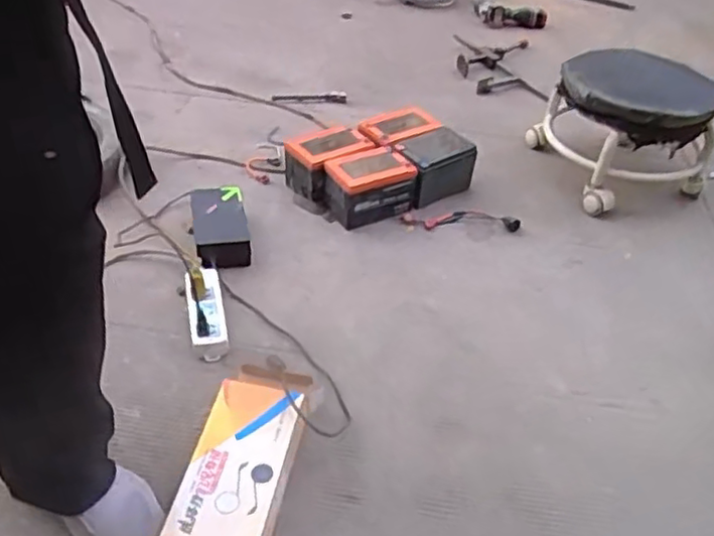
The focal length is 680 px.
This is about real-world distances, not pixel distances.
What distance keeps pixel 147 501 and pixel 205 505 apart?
0.074m

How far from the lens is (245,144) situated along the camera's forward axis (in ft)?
4.795

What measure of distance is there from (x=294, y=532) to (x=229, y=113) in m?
1.023

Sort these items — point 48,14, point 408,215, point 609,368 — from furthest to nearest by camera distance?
point 408,215
point 609,368
point 48,14

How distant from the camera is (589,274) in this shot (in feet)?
4.020

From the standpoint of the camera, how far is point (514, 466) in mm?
906

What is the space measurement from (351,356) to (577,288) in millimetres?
445

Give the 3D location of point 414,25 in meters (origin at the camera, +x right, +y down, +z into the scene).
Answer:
(0.165, -0.694, 2.006)

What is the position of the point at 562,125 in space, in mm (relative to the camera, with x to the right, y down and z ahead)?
(411, -283, 1383)

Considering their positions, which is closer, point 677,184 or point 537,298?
point 537,298

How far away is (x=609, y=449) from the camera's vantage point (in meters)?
0.922

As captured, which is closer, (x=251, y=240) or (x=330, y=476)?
(x=330, y=476)

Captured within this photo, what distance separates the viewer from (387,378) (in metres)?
1.010

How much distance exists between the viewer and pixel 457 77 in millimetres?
1846

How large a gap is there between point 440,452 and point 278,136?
0.867 metres

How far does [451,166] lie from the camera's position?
1354 millimetres

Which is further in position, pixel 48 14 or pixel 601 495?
pixel 601 495

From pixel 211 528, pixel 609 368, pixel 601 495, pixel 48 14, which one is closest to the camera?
pixel 48 14

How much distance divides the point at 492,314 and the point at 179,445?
0.546 meters

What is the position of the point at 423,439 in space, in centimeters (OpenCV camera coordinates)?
(9.4, 24.3, 94.4)

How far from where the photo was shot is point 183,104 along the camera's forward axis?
153.2 centimetres

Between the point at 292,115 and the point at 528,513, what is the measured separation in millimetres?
1035

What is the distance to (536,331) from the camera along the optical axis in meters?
1.100
